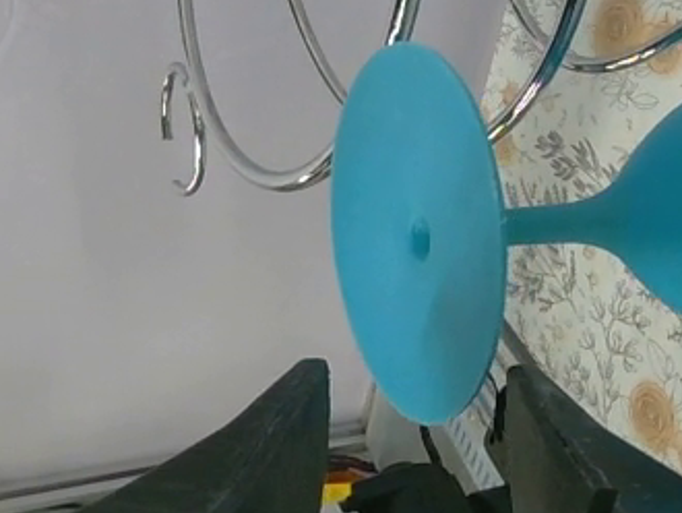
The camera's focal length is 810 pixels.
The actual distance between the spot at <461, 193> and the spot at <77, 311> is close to 0.592 metres.
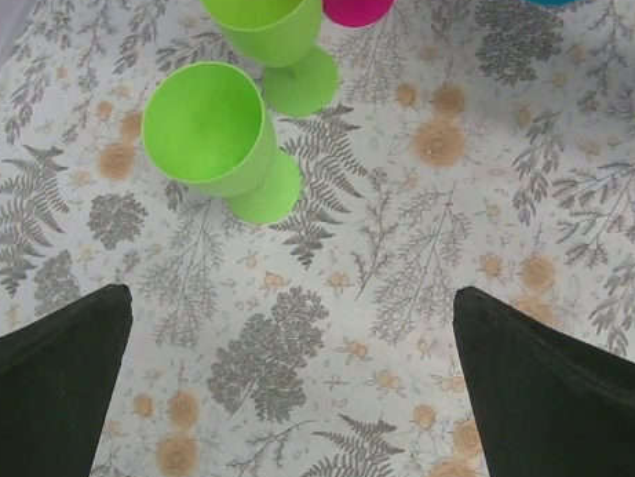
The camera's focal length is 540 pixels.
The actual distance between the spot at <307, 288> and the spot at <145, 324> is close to 0.159 metres.
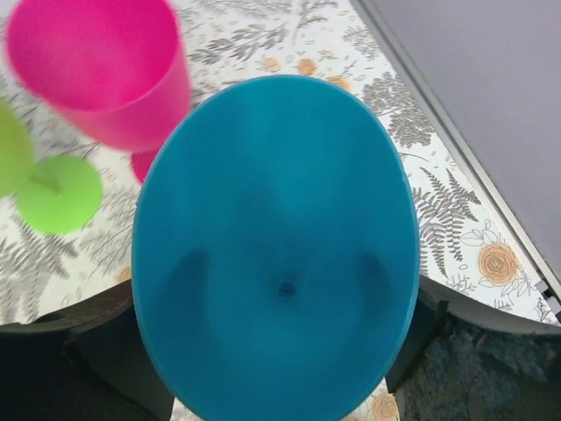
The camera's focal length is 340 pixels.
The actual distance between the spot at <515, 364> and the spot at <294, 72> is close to 0.357 metres.
